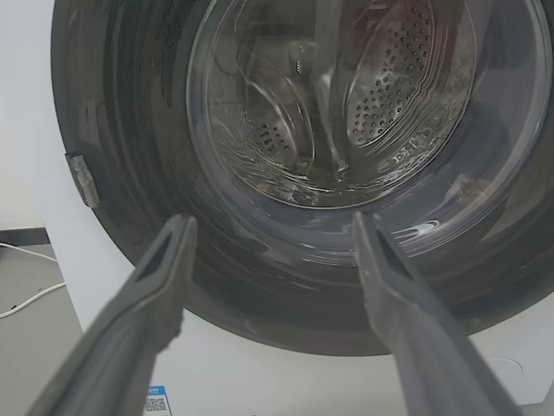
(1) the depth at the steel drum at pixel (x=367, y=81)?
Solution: 39.1 cm
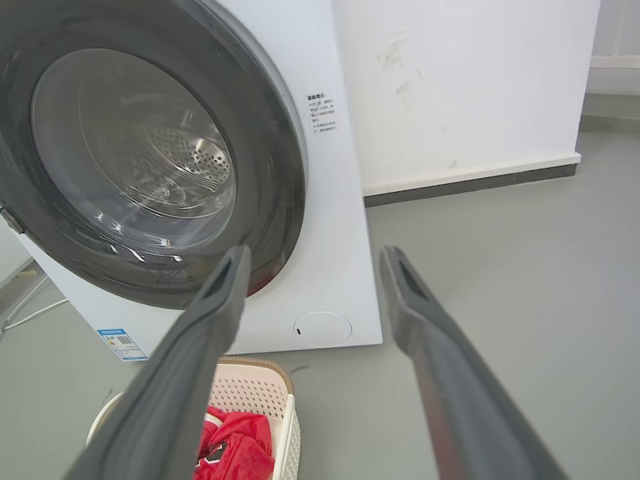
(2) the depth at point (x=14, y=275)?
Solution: 117.3 cm
